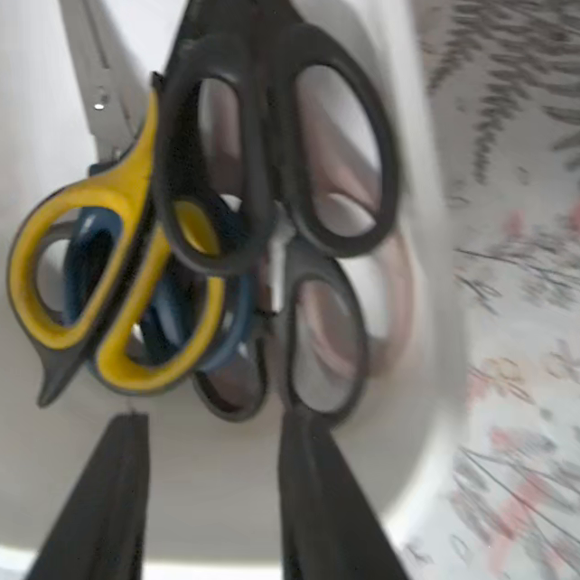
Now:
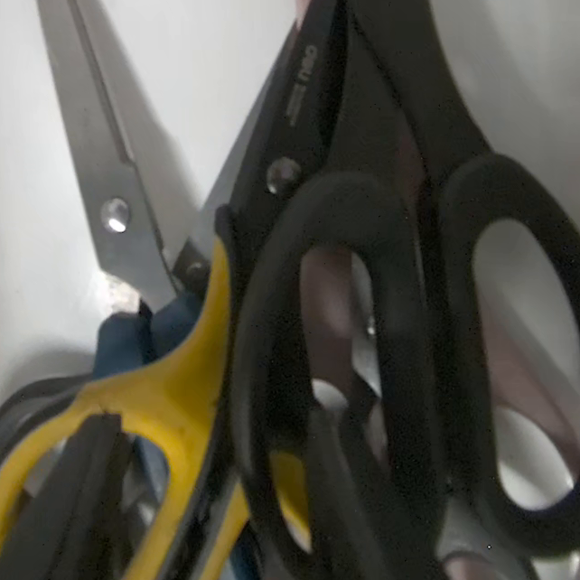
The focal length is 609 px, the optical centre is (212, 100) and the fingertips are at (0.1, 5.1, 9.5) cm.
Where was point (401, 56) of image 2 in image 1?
out of view
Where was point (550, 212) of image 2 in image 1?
[343, 56]
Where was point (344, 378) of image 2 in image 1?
[237, 187]
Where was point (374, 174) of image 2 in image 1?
[231, 32]
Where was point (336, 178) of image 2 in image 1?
[210, 37]
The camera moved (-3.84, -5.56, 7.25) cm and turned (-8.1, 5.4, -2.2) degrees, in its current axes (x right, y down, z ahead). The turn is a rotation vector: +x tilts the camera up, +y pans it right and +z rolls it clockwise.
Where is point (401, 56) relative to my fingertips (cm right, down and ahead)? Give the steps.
Same point in image 1: out of view, so can't triangulate
Depth ≈ 11.0 cm
Right of the camera = (x - centre x) * depth / focal length = (401 - 212) * 11.0 / 609 = 3.4 cm
Down from the camera = (y - centre y) * depth / focal length = (56 - 100) * 11.0 / 609 = -0.8 cm
Offset = (right, down, depth) - fingertips = (3.4, -0.8, 11.0) - (0.1, 5.1, 9.5) = (3.3, -5.9, 1.5) cm
Between the fingers? no
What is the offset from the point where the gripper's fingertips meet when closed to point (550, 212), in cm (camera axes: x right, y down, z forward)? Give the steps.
Same point in image 1: (343, 56)
Lens distortion: small
With the camera's turn undone = (343, 56) rotated by (8.1, -5.4, 2.2) degrees = (289, -27)
Shift in x = 289 - 550 = -261 px
Pixels from centre = 289 - 212 = 77 px
Depth = (focal length * move right - pixels from centre * move ahead) / shift = (609 * (-3.84) - 77 * 7.25) / (-261) = (-2338.56 - 558.25) / (-261) = -2896.81 / (-261) = 11.1 cm
Right of the camera = (x - centre x) * depth / focal length = (550 - 212) * 11.1 / 609 = 6.2 cm
Down from the camera = (y - centre y) * depth / focal length = (212 - 100) * 11.1 / 609 = 2.0 cm
Offset = (right, down, depth) - fingertips = (6.2, 2.0, 11.1) - (0.1, 5.1, 9.5) = (6.1, -3.1, 1.6) cm
Between the fingers? no
